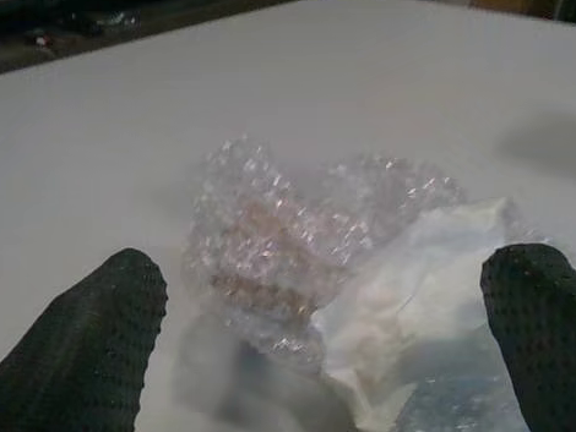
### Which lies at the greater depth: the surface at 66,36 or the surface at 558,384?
the surface at 66,36

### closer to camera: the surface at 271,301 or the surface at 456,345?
the surface at 456,345

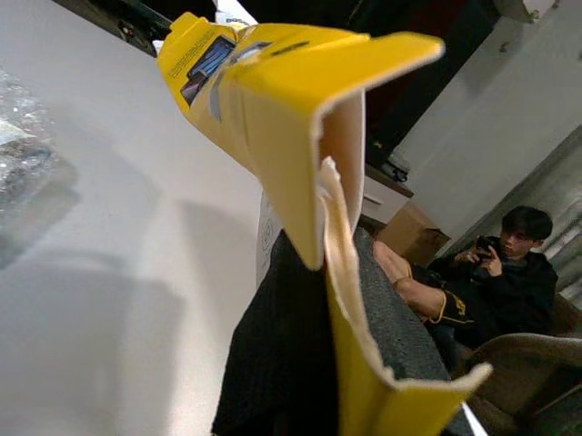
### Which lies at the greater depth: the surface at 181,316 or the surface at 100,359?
the surface at 181,316

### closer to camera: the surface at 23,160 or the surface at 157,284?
the surface at 23,160

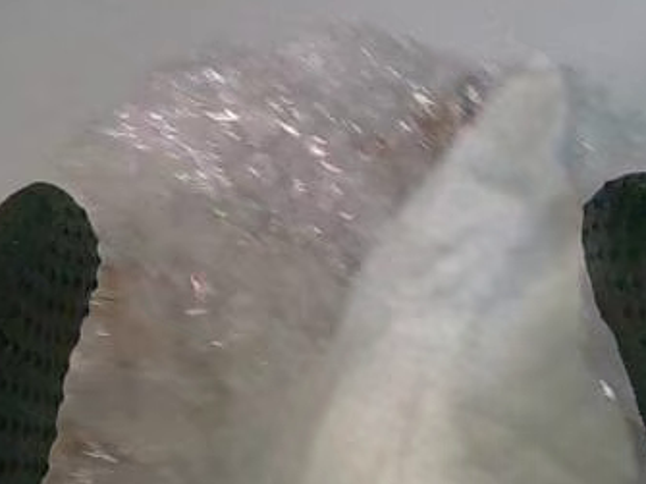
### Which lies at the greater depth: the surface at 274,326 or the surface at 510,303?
the surface at 274,326

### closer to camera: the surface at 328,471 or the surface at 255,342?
the surface at 328,471

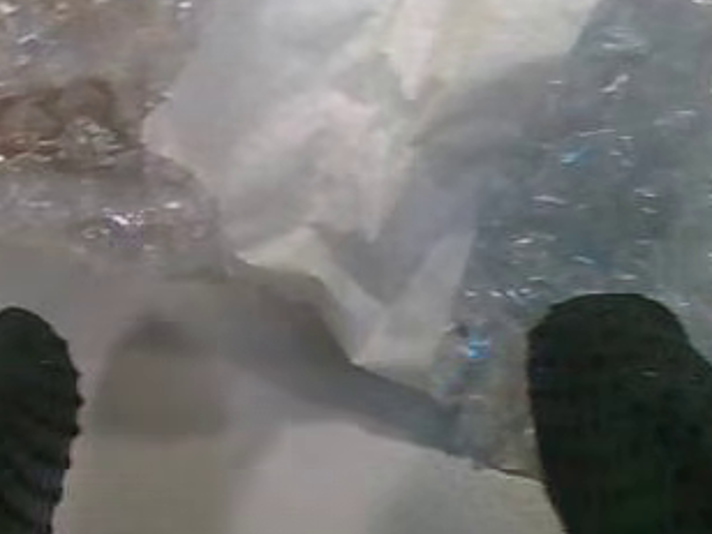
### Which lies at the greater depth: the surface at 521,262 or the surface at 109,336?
the surface at 109,336

